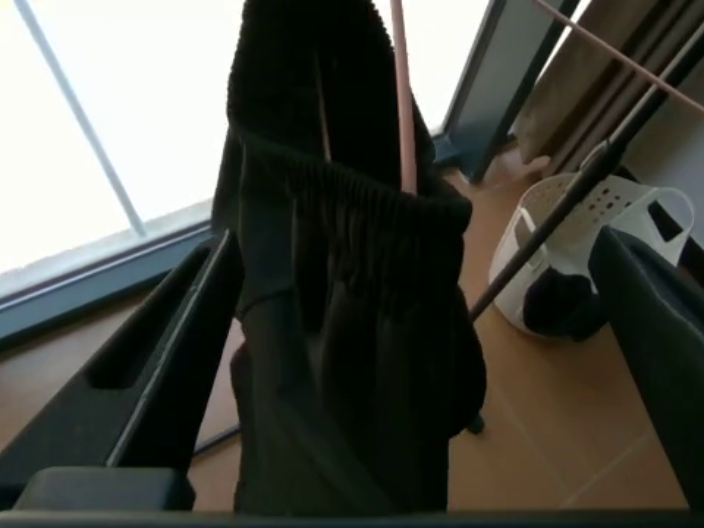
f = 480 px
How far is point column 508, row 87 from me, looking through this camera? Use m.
1.31 metres
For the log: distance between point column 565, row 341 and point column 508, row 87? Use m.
0.75 metres
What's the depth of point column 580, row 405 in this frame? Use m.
1.27 metres
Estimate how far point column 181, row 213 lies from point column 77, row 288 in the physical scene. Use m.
0.33 metres
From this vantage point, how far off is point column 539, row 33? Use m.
1.16 metres
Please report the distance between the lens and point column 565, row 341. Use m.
1.37 metres
